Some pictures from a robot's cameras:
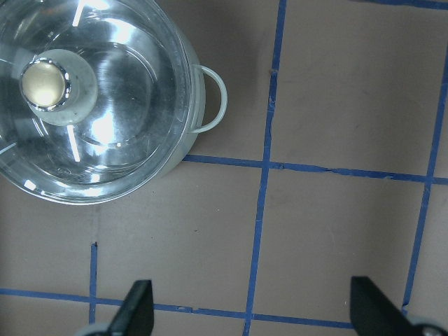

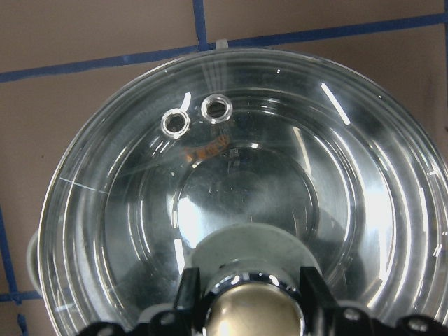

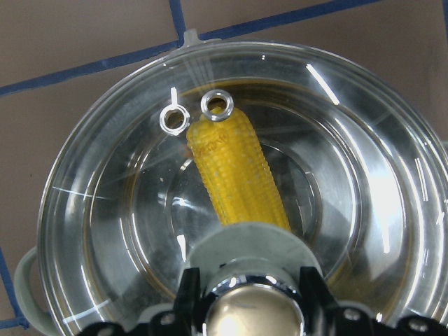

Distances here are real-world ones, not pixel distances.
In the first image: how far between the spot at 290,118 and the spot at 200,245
228 mm
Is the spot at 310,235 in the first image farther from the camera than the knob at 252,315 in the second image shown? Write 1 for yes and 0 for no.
1
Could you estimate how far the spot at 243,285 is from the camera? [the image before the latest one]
133 mm
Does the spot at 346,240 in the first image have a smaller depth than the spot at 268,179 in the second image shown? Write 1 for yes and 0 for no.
0
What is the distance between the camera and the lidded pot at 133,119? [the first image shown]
388 mm
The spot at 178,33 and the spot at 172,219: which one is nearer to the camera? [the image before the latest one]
the spot at 172,219
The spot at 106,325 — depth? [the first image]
502 mm
